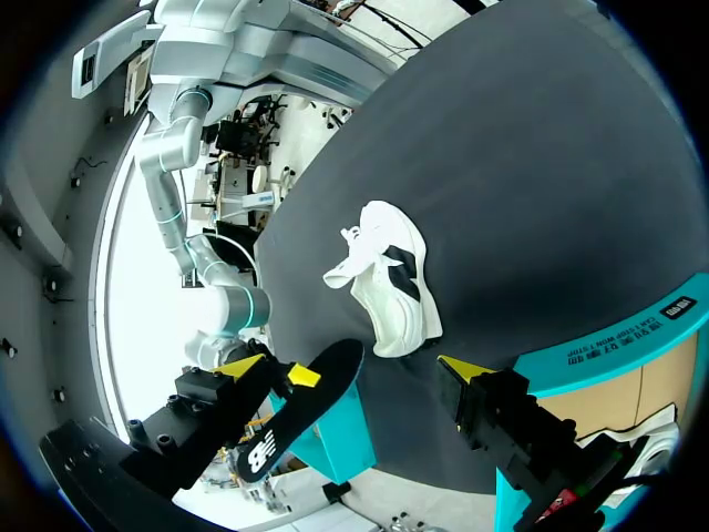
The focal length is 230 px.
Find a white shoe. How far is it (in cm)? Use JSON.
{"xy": [384, 261], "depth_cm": 37.0}
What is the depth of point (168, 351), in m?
2.150
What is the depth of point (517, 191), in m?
0.268
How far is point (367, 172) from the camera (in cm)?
51.4
